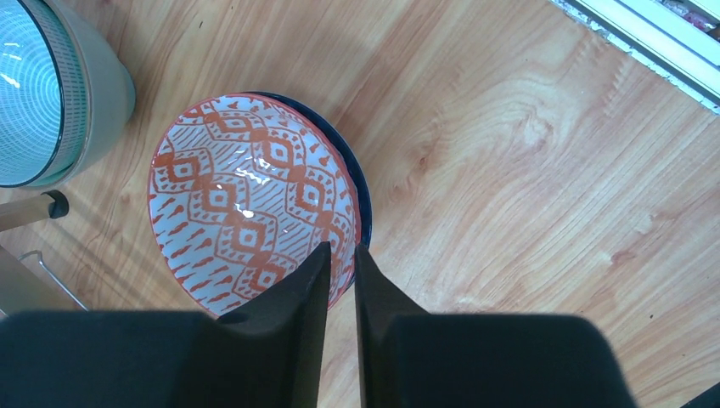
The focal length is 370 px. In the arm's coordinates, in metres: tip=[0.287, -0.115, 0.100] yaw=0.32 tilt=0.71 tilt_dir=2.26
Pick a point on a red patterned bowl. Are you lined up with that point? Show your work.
Red patterned bowl: at (253, 193)
Spot straight below the gripper: (386, 206)
Error right in the image ~ -0.067 m
Error up in the image ~ 0.012 m
Image right, in the arm's axes = (cos(yaw), sin(yaw)) = (cos(0.32), sin(0.32)) = (0.949, 0.315)
Image up, in the arm's axes = (-sin(yaw), cos(yaw)) = (-0.315, 0.949)
Move = error right * image right + error up * image up = -0.067 * (0.949, 0.315) + 0.012 * (-0.315, 0.949) = (-0.067, -0.010) m
Goal = tip + move = (0.287, -0.115) + (-0.067, -0.010) = (0.220, -0.125) m
Distance to move = sqrt((-0.067)**2 + (-0.010)**2) = 0.068 m
Lined up (within 0.02 m)? 0.068 >= 0.02, so no
